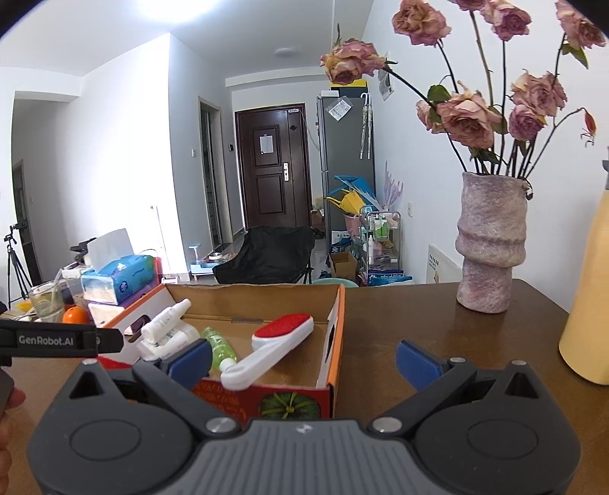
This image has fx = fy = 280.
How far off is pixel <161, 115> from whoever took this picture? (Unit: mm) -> 2195 millimeters
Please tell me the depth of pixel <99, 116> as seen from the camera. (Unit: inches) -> 84.6 inches
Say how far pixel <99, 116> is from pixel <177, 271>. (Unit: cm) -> 207.0 centimeters
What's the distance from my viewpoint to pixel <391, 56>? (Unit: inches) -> 60.0 inches
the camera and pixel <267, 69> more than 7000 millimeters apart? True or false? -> false
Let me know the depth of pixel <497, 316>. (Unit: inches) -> 16.5 inches
